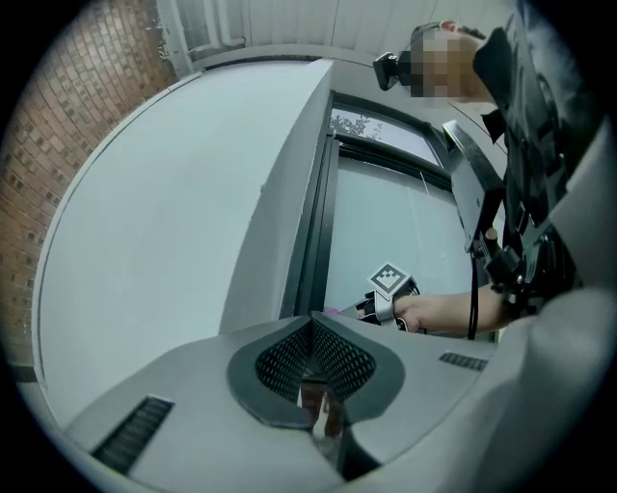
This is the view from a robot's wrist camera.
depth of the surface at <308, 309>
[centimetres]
31.9
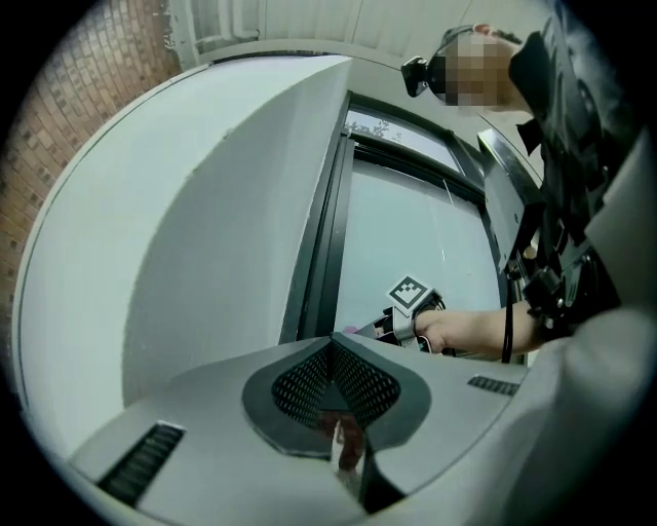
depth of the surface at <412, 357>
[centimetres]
7.2
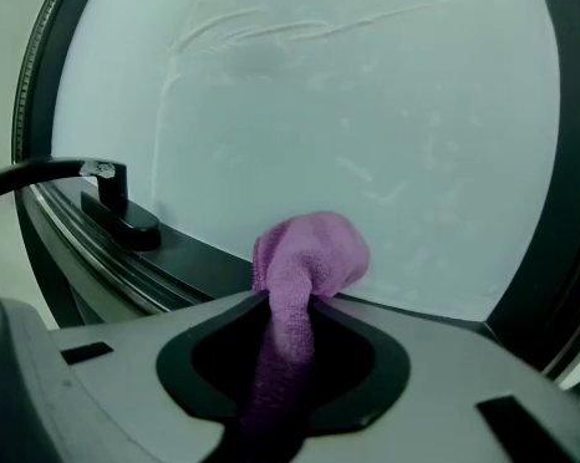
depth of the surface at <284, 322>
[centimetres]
10.3
